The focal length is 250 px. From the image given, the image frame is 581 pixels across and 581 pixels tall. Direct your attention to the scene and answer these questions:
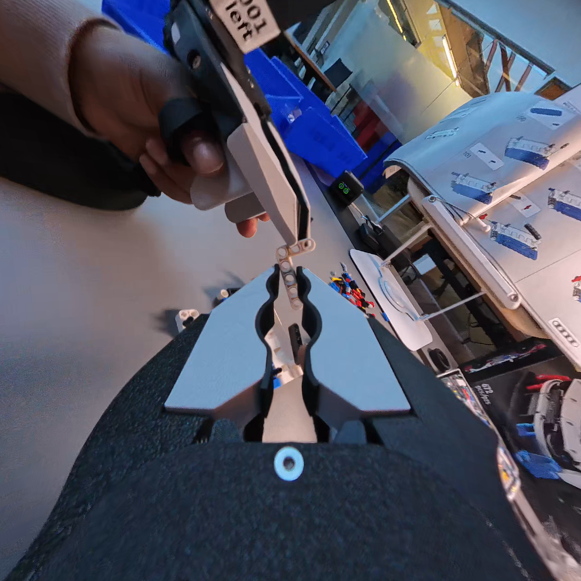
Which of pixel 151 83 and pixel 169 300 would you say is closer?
pixel 151 83

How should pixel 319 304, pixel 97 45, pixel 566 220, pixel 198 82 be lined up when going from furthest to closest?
pixel 566 220 → pixel 97 45 → pixel 198 82 → pixel 319 304

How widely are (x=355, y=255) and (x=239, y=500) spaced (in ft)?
1.63

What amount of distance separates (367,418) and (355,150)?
0.79 metres

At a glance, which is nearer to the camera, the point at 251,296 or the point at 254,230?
the point at 251,296

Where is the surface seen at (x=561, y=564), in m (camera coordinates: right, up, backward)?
(0.333, -0.336, -0.299)

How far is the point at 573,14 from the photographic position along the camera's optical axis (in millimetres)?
2614

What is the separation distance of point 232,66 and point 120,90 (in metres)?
0.07

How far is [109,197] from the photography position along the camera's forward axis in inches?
7.78

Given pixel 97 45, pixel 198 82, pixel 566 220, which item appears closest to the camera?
pixel 198 82

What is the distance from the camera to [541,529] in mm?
364

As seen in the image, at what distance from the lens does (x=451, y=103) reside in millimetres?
3749

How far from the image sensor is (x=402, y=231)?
4.76 meters

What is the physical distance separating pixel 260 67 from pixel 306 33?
21.254 feet

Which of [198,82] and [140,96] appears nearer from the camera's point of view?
[198,82]

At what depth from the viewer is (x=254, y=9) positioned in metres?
0.16

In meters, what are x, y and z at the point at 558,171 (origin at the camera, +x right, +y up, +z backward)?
(0.394, 0.173, -0.362)

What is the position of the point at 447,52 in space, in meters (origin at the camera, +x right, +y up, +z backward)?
(2.514, 3.788, -3.953)

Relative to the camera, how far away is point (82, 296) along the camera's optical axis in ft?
0.52

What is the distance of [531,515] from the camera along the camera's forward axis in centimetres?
37.1

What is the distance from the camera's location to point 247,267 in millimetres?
276

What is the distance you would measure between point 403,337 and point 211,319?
0.42 meters

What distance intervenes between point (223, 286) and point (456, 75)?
5672mm
